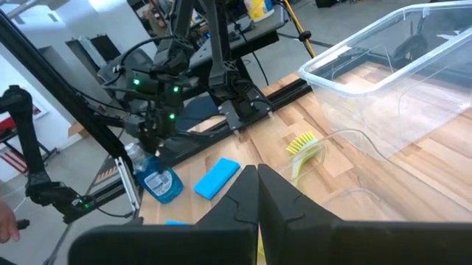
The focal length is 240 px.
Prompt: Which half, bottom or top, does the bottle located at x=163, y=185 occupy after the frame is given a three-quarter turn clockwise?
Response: Bottom

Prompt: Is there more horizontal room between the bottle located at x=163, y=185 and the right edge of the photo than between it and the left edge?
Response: Yes

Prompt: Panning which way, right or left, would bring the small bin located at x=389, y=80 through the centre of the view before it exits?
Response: Right

